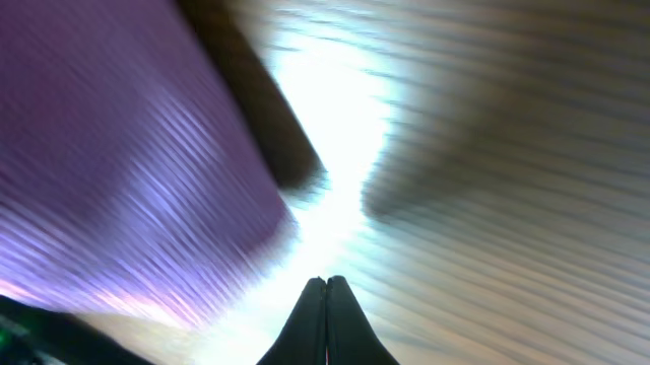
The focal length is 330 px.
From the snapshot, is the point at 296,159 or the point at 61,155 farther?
the point at 296,159

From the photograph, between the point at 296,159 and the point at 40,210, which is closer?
the point at 40,210

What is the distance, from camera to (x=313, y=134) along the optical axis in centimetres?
9.6

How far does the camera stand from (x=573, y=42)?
6.3cm

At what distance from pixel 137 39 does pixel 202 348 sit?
211mm

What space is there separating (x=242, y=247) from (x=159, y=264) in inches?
0.90

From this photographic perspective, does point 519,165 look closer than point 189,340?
Yes

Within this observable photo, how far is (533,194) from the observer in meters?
0.08

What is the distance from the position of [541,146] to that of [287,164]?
0.225 feet

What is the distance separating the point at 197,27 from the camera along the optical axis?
9.0 cm

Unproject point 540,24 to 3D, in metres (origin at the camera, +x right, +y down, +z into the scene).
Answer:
(0.043, -0.030, 0.063)

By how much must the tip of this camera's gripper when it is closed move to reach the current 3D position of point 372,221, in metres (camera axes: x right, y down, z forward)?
(0.016, -0.022, 0.012)

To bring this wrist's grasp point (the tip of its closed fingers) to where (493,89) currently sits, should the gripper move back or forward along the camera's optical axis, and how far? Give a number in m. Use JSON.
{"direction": "back", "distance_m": 0.022}

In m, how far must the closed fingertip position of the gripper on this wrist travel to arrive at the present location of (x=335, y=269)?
0.03

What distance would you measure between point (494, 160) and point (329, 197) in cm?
4.9

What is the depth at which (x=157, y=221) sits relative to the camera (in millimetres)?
89

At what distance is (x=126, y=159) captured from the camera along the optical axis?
83 mm

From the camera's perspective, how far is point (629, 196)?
7.5 centimetres

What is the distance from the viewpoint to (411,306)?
0.12 metres

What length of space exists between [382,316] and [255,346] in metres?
0.10

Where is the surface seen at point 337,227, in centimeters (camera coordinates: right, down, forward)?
(0.5, 1.6, 11.3)

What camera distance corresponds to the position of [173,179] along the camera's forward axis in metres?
0.09

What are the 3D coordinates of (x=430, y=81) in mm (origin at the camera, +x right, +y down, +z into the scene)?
(25, -23, 76)

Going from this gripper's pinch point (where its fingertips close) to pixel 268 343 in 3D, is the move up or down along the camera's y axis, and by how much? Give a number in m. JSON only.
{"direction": "down", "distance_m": 0.055}

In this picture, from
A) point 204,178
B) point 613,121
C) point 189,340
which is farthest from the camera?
point 189,340

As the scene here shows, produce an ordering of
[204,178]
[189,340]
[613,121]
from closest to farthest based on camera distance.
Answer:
[613,121], [204,178], [189,340]

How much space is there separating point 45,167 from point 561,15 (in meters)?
0.11
